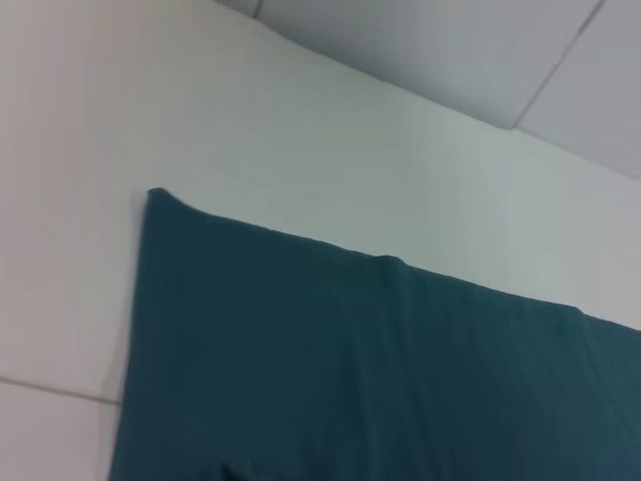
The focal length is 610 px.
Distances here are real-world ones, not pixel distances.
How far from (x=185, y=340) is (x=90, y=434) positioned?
0.073 m

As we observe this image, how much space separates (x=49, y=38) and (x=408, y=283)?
14.07 inches

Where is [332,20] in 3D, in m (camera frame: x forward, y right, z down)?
(0.763, 0.022, -0.279)

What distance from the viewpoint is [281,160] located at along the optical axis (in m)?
0.524

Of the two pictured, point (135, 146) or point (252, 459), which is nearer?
point (252, 459)

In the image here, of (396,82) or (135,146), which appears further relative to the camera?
(396,82)

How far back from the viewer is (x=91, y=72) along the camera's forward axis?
50.0cm

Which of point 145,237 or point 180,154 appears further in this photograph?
point 180,154

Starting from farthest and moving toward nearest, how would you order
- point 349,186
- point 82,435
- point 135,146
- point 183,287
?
1. point 349,186
2. point 135,146
3. point 183,287
4. point 82,435

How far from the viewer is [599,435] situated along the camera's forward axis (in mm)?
418

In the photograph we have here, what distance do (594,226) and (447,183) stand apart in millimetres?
210

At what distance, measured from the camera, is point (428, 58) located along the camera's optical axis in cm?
80.1

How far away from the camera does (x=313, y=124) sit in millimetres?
606

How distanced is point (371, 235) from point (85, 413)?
27.5cm

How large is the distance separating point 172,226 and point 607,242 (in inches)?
20.54

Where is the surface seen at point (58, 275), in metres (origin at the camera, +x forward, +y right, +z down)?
(0.328, -0.136, 0.016)

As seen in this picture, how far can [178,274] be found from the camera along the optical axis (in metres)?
0.363

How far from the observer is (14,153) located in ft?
1.265

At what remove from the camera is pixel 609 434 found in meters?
0.424

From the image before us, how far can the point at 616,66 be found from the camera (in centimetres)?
82.5

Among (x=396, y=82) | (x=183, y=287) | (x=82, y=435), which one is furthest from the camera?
(x=396, y=82)

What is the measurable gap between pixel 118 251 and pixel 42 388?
104 millimetres

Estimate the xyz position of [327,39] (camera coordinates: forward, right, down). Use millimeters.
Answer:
(777, 16, -260)
